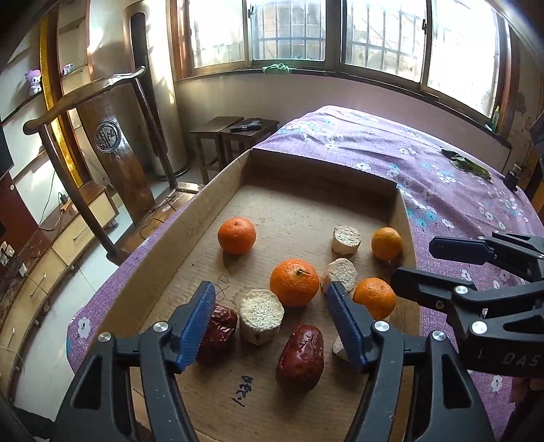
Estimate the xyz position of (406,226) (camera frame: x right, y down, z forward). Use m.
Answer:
(0.139, -0.003, 0.184)

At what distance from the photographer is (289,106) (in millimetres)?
1259

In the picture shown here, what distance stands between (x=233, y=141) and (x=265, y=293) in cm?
147.7

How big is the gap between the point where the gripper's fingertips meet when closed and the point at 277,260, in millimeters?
57

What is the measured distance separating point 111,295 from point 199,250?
0.11 metres

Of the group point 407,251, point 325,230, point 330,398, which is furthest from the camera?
point 325,230

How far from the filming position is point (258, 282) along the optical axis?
17.0 cm

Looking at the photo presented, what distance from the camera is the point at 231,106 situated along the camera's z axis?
1.42 meters

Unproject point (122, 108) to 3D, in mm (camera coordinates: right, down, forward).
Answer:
(-1219, -988, 1161)

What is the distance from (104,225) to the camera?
118.6cm

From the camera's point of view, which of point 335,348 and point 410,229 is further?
point 410,229

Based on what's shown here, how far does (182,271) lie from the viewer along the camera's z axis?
6.90 inches

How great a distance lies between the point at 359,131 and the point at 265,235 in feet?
1.43

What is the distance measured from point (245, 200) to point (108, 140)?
21.70 inches

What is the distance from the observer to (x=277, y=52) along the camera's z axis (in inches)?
46.78

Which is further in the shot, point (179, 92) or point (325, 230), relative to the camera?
point (179, 92)

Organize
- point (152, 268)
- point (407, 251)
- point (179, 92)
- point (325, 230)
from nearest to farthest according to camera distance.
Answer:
point (152, 268) → point (407, 251) → point (325, 230) → point (179, 92)

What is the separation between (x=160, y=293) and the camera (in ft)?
0.51

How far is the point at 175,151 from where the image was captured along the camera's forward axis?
1.64 m

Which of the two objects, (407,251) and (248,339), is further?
(407,251)

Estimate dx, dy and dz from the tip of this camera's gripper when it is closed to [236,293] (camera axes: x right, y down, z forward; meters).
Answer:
(-0.028, 0.017, 0.031)

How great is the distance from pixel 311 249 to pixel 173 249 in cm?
12.8

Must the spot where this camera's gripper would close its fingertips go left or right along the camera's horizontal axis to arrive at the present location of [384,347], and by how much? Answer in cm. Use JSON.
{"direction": "right", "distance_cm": 4.2}

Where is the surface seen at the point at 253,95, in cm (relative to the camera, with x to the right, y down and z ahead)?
(-13.3, -98.2, 129.7)

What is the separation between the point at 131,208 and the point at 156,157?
1270 millimetres

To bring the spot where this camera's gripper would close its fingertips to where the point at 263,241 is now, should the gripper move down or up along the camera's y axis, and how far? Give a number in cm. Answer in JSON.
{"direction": "up", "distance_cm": 2.3}

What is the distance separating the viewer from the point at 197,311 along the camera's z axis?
8.7 cm
